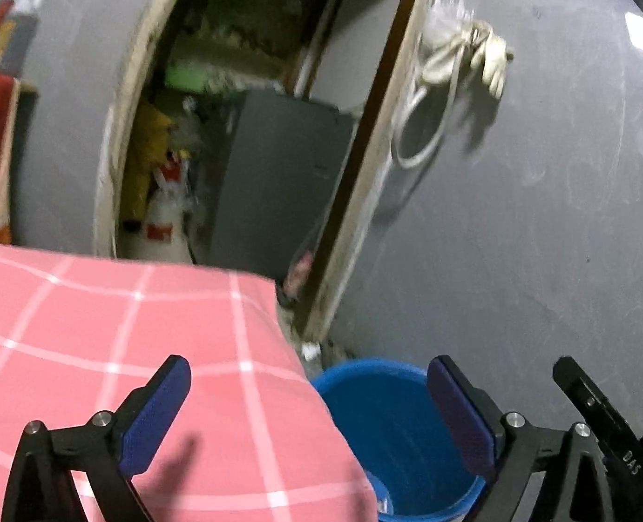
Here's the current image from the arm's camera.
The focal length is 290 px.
depth reading for the spot at (214, 181) (inches): 42.2
depth reading for the spot at (312, 284) (inches): 40.5
depth reading for the spot at (393, 470) (inches): 16.6
